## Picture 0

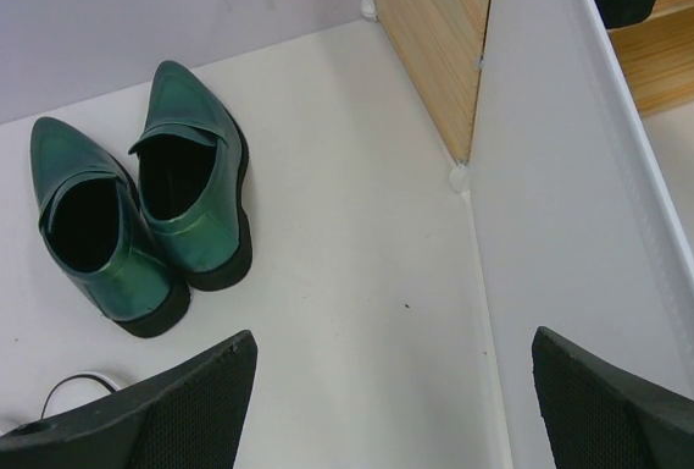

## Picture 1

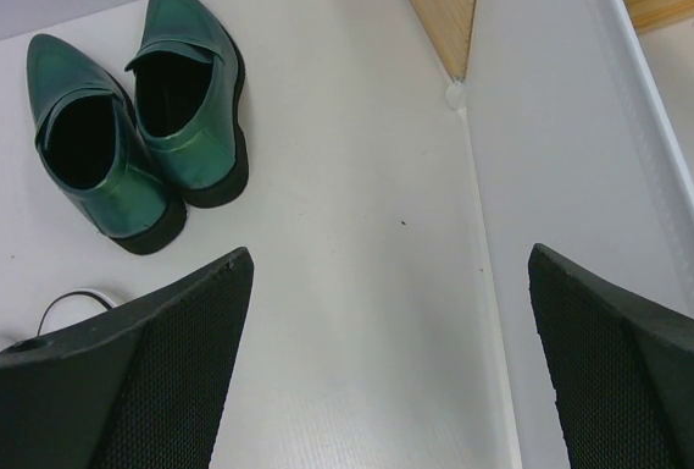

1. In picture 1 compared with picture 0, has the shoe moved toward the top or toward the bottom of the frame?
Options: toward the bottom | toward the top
toward the top
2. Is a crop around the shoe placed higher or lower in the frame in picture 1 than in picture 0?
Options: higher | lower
higher
